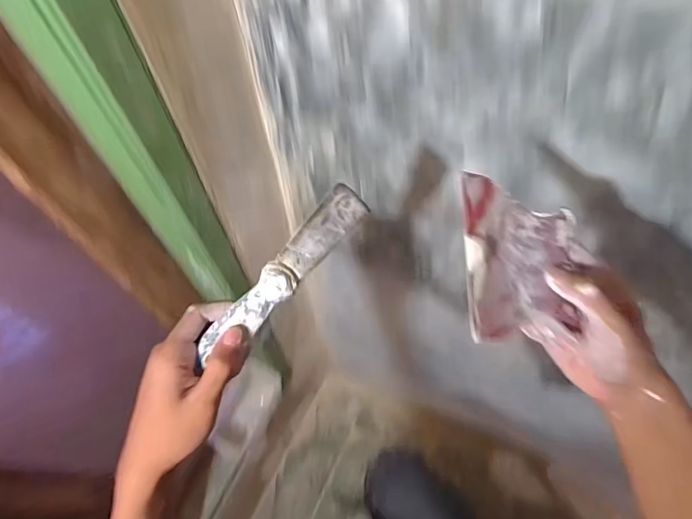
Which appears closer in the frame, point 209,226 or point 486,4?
point 486,4

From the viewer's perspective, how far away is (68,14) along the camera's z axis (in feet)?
1.016

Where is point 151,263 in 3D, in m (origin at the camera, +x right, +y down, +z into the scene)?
(-0.275, 0.005, 0.623)

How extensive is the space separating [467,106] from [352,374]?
4.499ft

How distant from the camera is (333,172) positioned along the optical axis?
61.8 centimetres

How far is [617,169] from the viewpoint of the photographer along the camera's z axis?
0.420 m

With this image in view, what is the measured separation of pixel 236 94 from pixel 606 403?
1.585 feet

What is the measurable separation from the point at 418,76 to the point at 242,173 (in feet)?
0.912

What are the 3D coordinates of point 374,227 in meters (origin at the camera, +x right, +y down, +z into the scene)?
(0.044, -0.051, 0.696)

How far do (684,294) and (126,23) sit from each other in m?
0.647

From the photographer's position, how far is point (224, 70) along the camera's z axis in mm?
474

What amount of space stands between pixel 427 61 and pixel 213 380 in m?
0.337

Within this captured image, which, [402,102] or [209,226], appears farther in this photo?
[209,226]

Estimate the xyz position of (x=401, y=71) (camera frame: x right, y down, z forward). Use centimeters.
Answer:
(5.5, -18.4, 43.3)

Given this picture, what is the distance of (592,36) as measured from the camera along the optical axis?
13.19 inches

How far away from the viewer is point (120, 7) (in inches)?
13.27

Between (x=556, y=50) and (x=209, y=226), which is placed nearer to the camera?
(x=556, y=50)

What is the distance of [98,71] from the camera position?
1.144 feet

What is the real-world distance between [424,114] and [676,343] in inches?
19.62

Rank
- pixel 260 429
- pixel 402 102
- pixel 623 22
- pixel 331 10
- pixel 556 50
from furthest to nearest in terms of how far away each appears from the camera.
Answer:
pixel 260 429
pixel 402 102
pixel 331 10
pixel 556 50
pixel 623 22

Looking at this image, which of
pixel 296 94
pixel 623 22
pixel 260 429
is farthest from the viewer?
pixel 260 429

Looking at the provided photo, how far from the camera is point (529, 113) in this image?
0.412 meters

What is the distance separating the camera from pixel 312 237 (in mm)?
368
